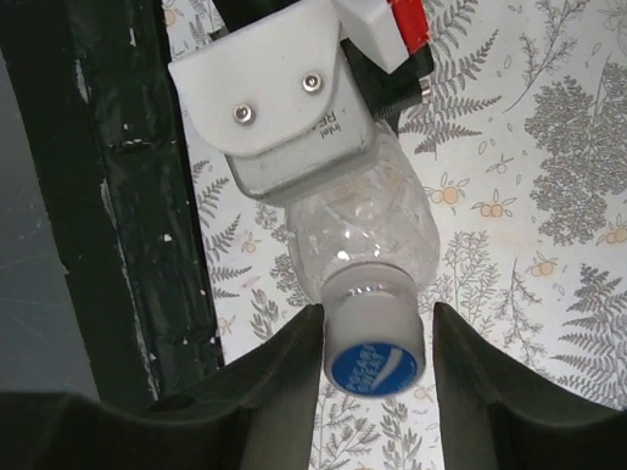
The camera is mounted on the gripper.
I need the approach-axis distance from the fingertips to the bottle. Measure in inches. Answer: Something like 0.8 inches.
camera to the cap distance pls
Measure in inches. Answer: 5.0 inches from the camera.
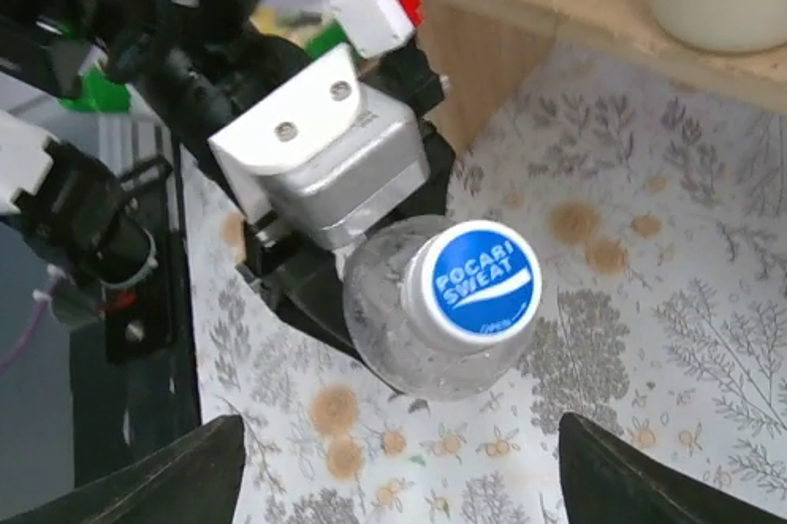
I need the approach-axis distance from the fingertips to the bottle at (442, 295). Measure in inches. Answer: Something like 0.7 inches.
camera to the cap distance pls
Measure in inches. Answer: 5.6 inches from the camera.
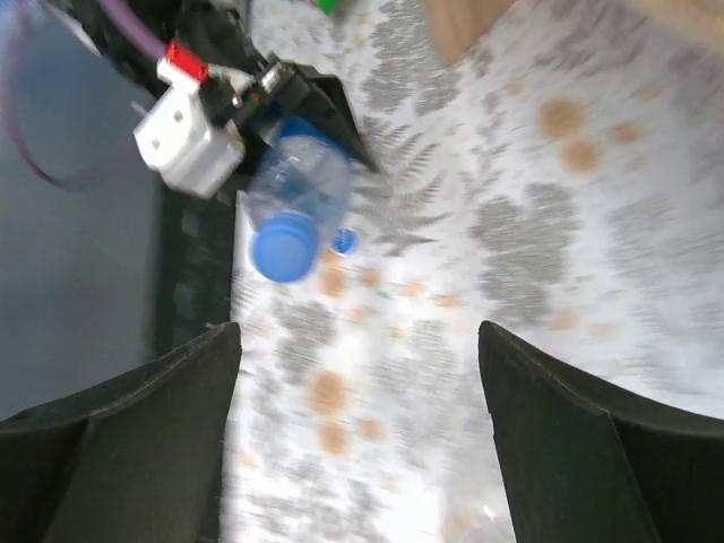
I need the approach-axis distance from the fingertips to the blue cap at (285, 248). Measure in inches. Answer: Something like 2.7 inches.
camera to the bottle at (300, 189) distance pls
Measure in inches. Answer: 11.4 inches from the camera.
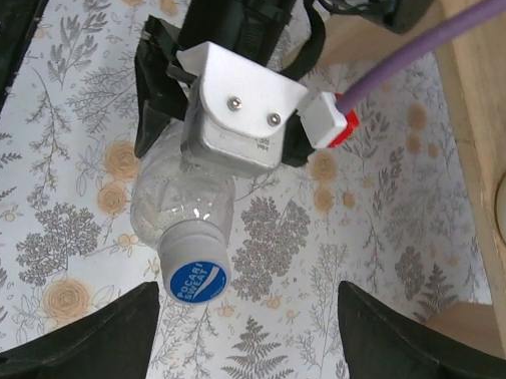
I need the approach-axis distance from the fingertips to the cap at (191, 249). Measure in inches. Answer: Something like 0.9 inches.
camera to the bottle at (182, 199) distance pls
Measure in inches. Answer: 7.4 inches from the camera.
